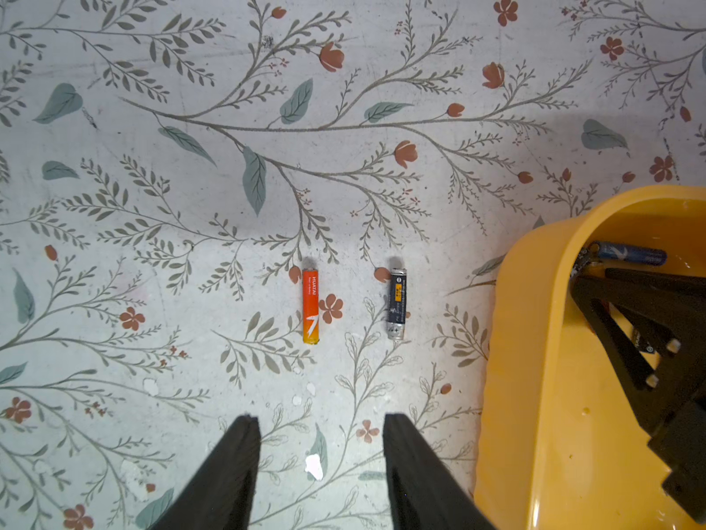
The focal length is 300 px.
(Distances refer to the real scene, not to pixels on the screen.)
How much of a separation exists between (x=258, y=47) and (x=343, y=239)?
0.126m

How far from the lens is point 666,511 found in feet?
0.691

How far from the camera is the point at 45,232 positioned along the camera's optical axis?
173mm

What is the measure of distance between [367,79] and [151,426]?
0.825 ft

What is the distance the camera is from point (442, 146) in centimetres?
19.7

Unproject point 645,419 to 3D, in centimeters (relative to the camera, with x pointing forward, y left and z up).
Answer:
(15.2, -13.7, -6.8)

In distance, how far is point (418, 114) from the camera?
19.5cm

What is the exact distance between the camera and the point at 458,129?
19.8 centimetres

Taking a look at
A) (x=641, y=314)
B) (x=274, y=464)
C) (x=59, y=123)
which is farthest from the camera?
(x=59, y=123)

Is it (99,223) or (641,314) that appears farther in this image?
(99,223)

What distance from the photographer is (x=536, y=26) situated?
20.1 centimetres

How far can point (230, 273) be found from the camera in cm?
18.5

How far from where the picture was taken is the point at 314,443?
0.631ft

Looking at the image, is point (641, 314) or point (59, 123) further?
point (59, 123)

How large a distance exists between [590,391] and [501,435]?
0.267 ft

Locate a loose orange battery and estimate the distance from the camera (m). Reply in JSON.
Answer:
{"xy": [311, 305], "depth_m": 0.182}

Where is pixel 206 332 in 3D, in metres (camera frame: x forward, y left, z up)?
(0.185, 0.095, -0.041)

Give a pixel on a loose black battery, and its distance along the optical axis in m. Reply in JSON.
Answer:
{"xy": [397, 304], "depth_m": 0.189}

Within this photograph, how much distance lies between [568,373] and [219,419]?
8.85 inches
